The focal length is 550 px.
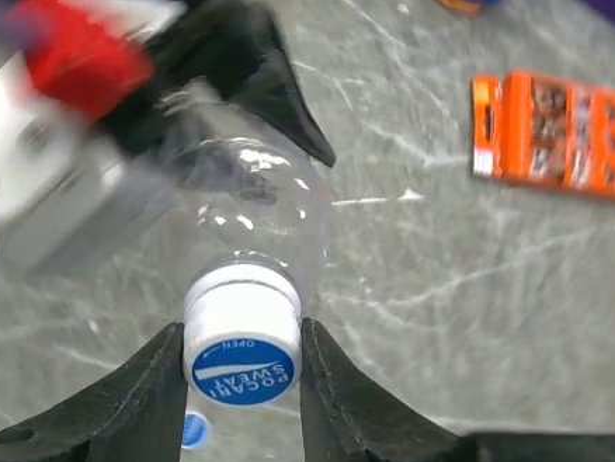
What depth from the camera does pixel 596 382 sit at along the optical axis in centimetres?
54.9

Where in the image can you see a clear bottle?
(254, 212)

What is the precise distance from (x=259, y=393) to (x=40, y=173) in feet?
0.238

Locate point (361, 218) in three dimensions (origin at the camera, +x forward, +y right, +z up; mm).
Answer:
(493, 46, 10)

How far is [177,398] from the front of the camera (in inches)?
4.88

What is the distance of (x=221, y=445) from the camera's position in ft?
1.403

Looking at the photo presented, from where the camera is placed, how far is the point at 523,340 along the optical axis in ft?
1.737

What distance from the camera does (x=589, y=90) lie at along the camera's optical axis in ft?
1.836

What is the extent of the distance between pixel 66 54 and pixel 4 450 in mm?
66

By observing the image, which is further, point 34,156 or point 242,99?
point 242,99

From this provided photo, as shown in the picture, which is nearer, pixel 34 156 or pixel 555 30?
pixel 34 156

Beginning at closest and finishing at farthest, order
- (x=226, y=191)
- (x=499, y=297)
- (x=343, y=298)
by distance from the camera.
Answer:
(x=226, y=191) < (x=343, y=298) < (x=499, y=297)

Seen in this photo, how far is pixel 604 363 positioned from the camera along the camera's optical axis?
1.822 ft

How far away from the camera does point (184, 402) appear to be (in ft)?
0.439

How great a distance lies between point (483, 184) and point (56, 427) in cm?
51.1

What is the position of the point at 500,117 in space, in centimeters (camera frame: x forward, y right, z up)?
(53.6, 17.8, 10.5)

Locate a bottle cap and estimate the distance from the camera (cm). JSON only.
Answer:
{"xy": [240, 371], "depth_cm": 12.9}

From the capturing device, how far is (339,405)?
0.282 ft

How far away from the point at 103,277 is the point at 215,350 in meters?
0.323
